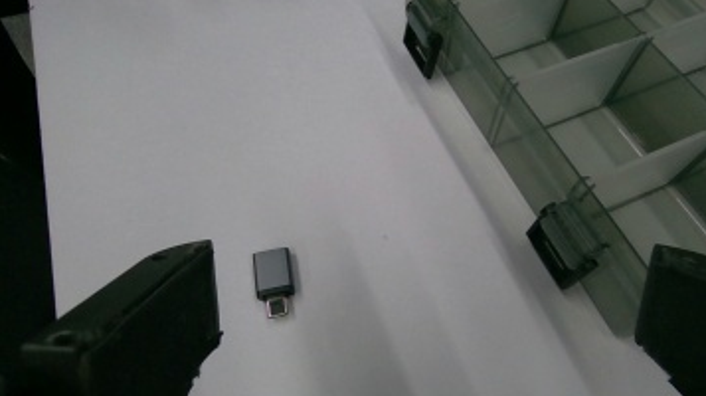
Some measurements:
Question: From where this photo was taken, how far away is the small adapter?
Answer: roughly 0.17m

